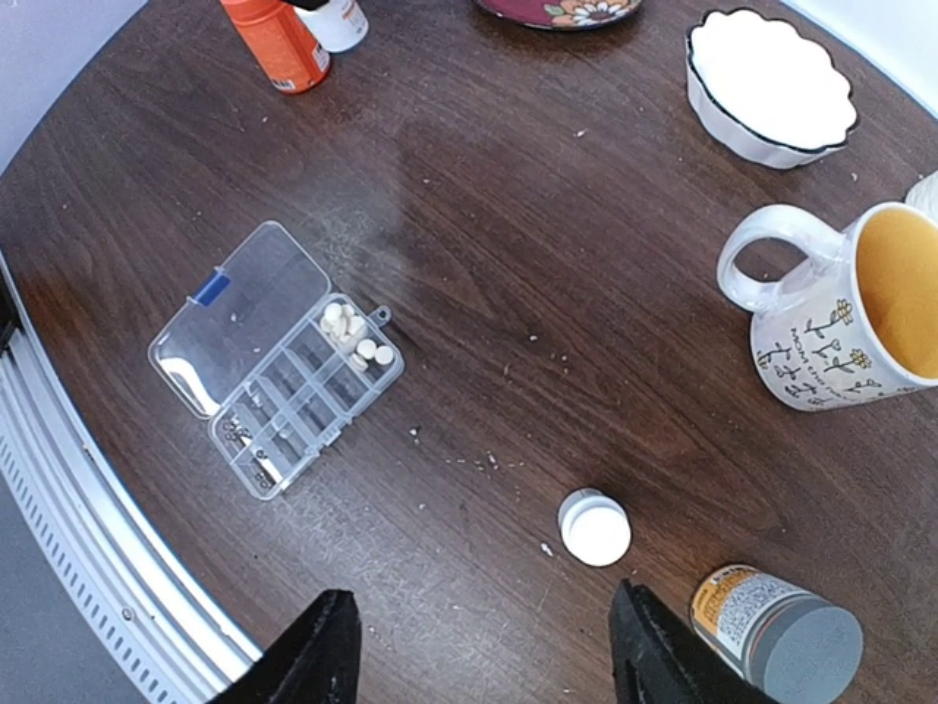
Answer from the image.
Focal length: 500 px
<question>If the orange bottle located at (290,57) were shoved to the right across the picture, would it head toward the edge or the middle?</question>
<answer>the middle</answer>
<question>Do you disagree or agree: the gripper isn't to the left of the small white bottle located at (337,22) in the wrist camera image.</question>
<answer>agree</answer>
